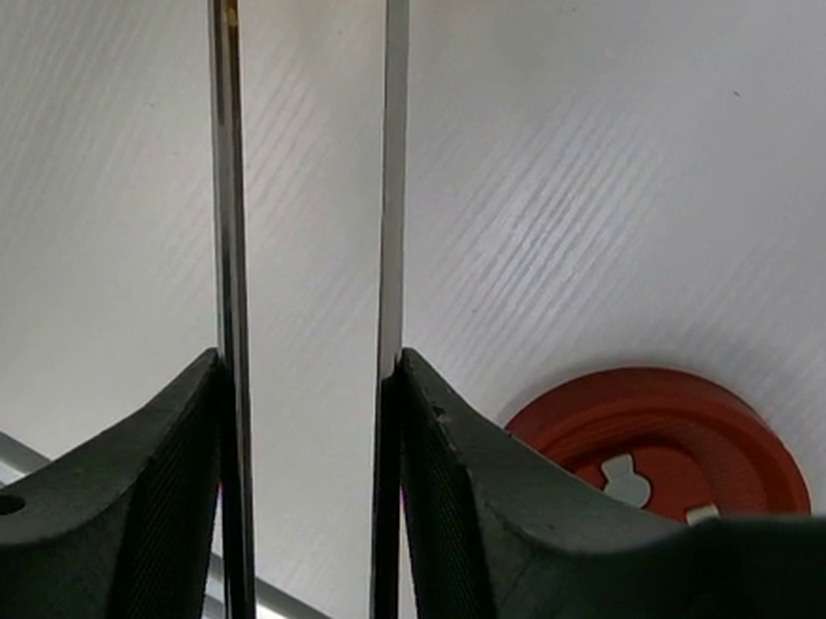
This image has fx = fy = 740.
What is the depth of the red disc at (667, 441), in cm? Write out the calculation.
True size ≈ 9.7 cm
Endpoints: (545, 394), (807, 495)
Size in the image = sqrt((807 - 545)^2 + (495 - 394)^2) = 281 px
Distance = focal length * true size / size in the image = 740 * 9.7 / 281 = 25.5 cm
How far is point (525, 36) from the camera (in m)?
0.23
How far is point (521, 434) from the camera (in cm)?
26.7
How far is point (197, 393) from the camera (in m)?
0.11
